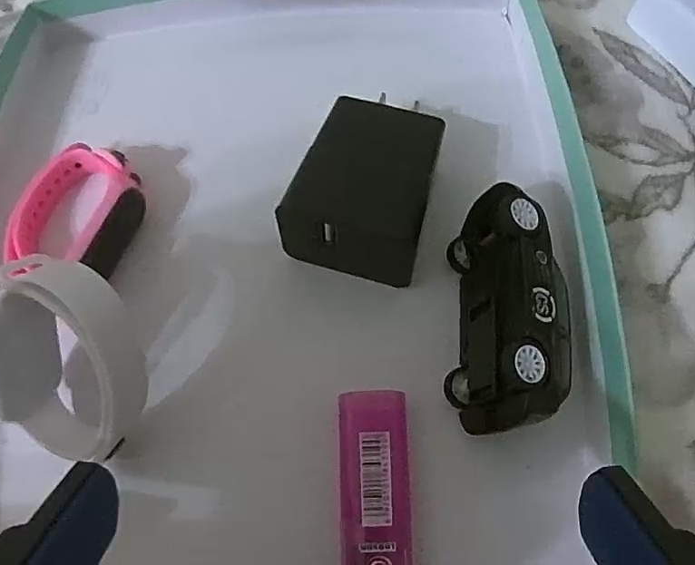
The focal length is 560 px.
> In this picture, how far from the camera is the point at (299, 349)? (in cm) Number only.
17.3
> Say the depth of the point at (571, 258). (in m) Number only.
0.177
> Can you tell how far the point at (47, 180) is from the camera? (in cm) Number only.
18.9
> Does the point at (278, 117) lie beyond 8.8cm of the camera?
Yes
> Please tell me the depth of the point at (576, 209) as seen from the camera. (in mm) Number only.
170
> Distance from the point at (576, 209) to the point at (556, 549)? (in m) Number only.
0.107
